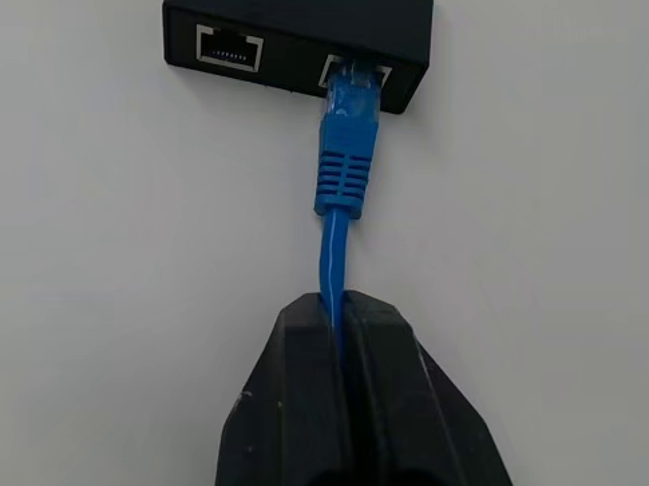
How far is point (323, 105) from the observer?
0.13 metres

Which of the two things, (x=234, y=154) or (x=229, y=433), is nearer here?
(x=229, y=433)

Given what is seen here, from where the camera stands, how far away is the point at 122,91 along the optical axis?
116 mm

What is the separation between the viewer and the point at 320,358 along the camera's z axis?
0.232ft

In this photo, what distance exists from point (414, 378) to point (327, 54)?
73 millimetres

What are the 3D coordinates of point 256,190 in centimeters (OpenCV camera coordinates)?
(-1.5, -1.1, 11.6)

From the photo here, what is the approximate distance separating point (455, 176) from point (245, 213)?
0.171 feet

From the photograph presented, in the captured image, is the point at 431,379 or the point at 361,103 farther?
the point at 361,103

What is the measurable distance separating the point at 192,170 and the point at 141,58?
31 mm

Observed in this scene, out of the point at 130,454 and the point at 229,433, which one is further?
the point at 130,454

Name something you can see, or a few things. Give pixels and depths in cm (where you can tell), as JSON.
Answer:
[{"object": "bright-blue Ethernet cable", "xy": [344, 162]}, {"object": "matte-black small box", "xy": [305, 0], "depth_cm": 11.1}, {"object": "blue Ethernet cable", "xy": [333, 256]}]

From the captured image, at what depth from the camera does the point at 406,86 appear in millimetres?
121

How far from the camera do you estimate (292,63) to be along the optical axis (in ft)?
0.38

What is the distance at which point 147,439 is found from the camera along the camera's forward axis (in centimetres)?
9.2

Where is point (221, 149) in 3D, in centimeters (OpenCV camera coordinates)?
(-2.3, -2.1, 11.7)

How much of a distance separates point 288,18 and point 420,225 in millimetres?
53

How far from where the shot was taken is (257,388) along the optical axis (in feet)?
0.23

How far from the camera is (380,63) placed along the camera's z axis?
11.5 centimetres
